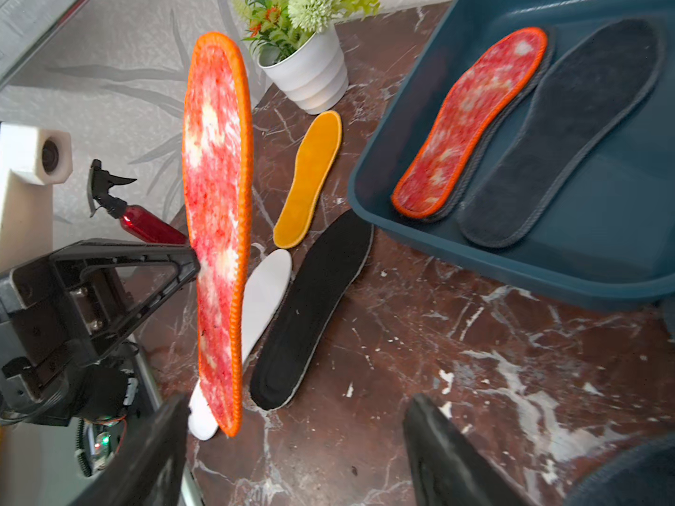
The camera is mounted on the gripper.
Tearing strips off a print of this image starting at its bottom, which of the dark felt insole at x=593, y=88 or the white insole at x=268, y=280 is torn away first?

The white insole

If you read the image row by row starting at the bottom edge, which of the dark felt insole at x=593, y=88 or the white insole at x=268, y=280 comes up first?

The white insole

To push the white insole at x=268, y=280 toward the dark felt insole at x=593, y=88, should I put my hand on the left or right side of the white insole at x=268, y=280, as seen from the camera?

Left

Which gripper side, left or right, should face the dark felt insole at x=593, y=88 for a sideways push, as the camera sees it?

Right

